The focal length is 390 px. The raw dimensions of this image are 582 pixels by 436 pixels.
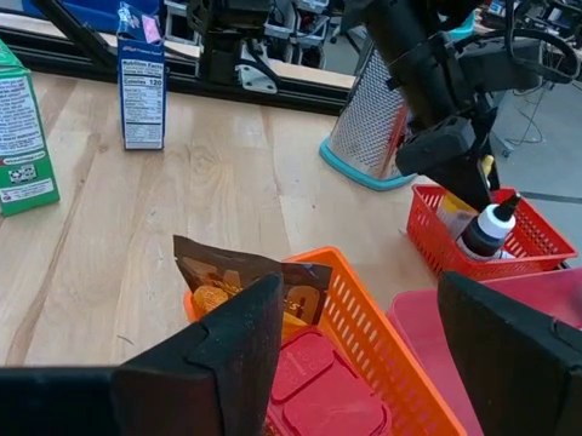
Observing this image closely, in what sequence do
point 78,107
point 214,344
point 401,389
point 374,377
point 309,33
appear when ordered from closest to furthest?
1. point 214,344
2. point 401,389
3. point 374,377
4. point 78,107
5. point 309,33

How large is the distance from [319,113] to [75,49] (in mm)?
337

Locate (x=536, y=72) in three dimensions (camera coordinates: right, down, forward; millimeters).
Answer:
(187, -111, 283)

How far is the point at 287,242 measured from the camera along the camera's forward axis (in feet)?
1.252

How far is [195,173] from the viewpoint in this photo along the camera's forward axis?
0.431 meters

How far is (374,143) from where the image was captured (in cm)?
46.4

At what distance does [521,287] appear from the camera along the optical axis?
1.101 feet

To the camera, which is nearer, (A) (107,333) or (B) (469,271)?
(A) (107,333)

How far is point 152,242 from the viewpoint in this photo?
0.346m

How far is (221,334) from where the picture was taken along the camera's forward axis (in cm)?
7.0

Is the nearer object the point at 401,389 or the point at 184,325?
the point at 401,389

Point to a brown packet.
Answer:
[235,285]

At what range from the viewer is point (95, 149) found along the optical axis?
423 mm

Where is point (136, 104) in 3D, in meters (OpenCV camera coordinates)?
(-0.150, -0.111, 0.398)

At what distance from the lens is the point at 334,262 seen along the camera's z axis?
0.940 ft

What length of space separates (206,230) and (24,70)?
177mm

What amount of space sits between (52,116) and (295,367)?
1.341ft

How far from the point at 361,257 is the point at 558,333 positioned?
32.6 centimetres
